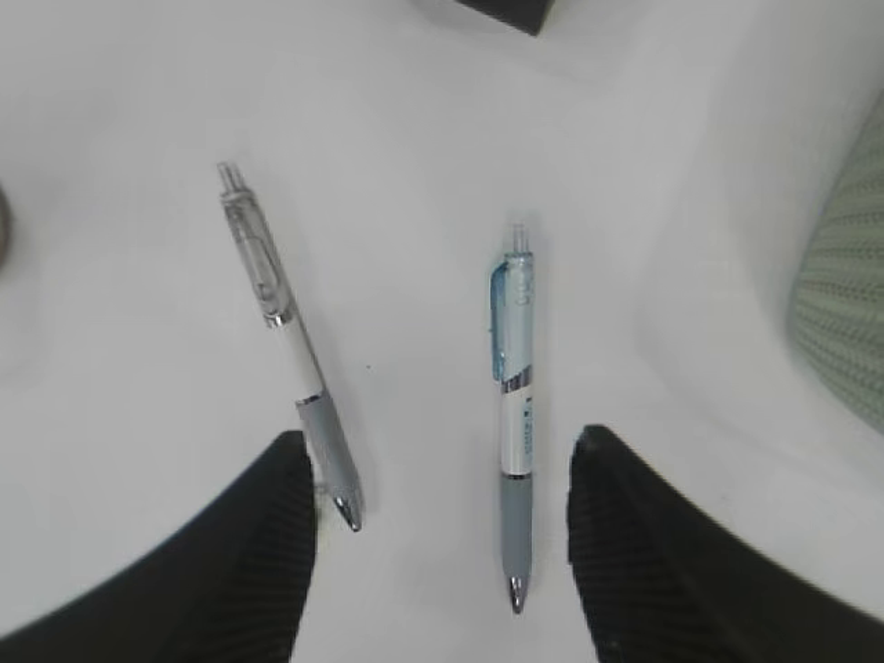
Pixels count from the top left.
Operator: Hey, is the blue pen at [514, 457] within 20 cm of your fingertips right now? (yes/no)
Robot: yes
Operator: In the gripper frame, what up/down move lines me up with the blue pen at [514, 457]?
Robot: down 8.5 cm
